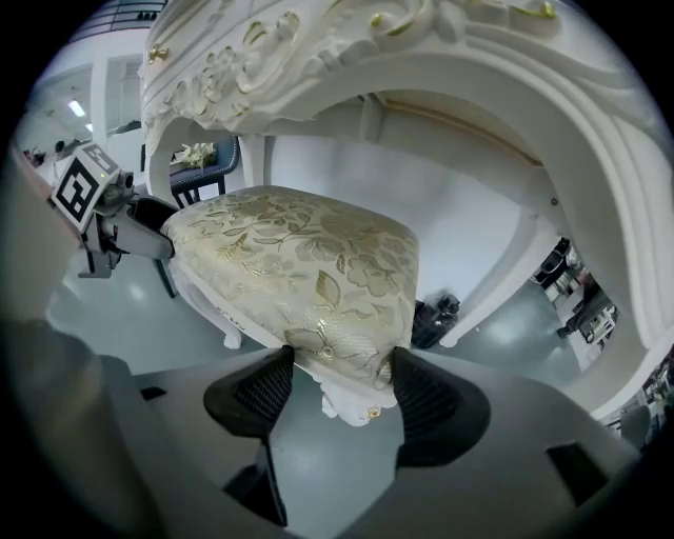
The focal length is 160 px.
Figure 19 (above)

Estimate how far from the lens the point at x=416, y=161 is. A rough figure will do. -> 34 cm
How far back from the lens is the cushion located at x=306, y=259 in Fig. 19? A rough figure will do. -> 11 cm
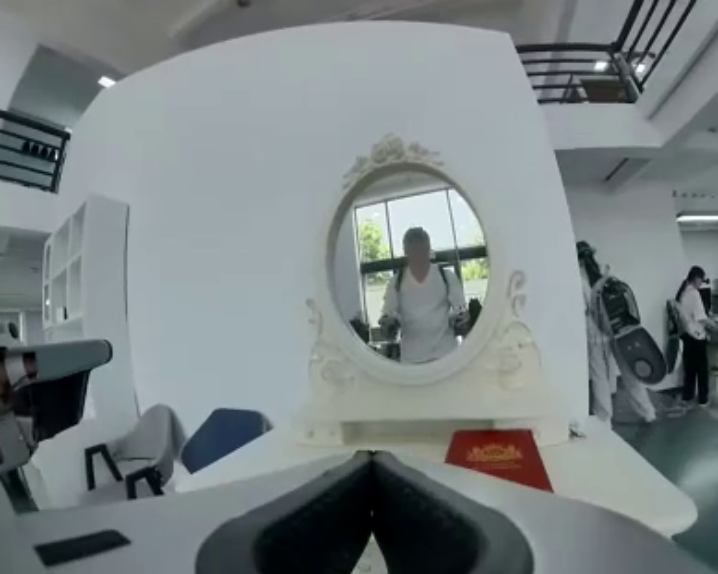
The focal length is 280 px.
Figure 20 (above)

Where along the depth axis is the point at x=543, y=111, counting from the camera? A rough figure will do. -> 200 cm
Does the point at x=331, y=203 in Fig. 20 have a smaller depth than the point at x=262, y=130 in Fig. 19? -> nope
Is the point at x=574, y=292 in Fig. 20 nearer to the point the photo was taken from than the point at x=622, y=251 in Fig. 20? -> yep
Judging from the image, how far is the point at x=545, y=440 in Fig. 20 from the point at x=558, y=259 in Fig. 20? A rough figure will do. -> 45 cm
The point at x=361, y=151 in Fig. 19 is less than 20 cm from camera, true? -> nope
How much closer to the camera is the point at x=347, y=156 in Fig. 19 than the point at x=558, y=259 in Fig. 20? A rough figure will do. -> 22 cm
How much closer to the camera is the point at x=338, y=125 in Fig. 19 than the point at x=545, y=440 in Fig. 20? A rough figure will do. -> 12 cm
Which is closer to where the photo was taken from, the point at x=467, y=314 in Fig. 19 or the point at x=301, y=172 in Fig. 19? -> the point at x=467, y=314 in Fig. 19
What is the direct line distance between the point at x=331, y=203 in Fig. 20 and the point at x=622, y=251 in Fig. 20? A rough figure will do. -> 412 cm
